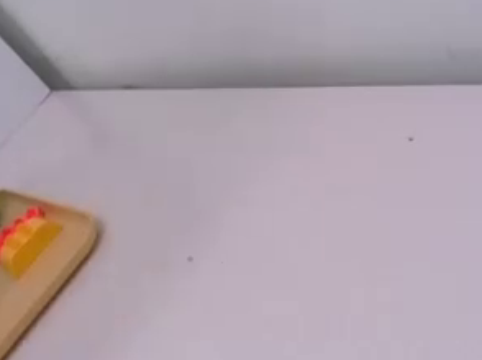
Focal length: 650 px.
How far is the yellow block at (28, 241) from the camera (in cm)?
57.9
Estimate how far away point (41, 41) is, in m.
0.851
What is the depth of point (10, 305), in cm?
55.6
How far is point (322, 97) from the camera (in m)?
0.516
